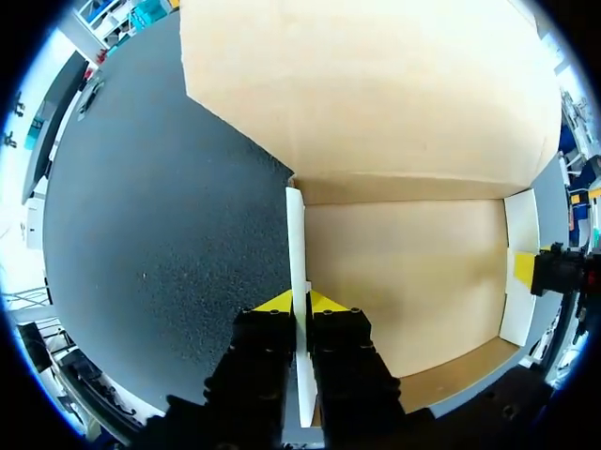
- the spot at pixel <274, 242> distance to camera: 114 millimetres.
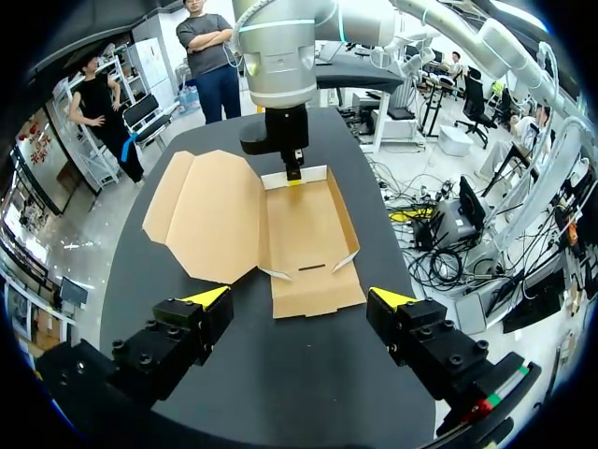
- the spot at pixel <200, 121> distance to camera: 2535 millimetres.
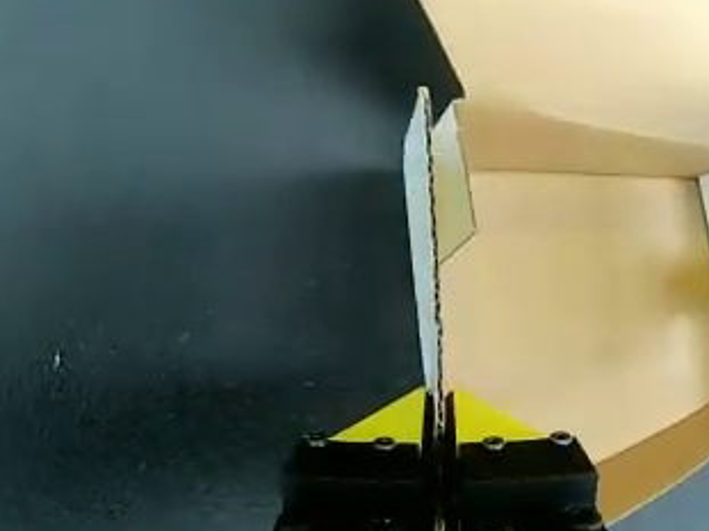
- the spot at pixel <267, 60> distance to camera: 161 millimetres.
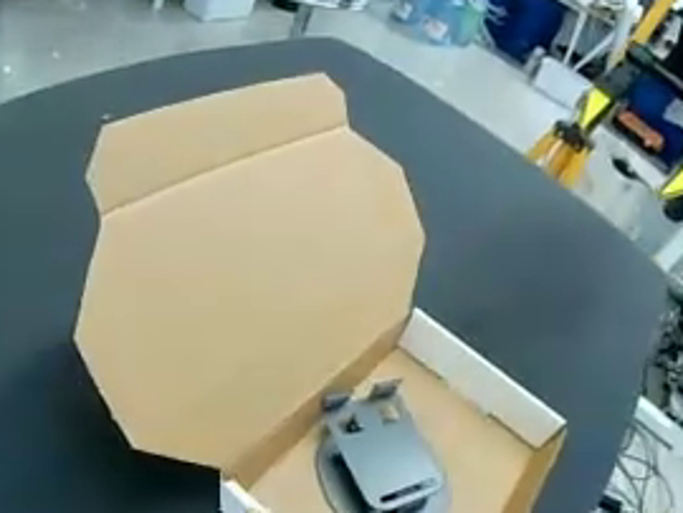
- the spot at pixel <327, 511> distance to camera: 289 millimetres.
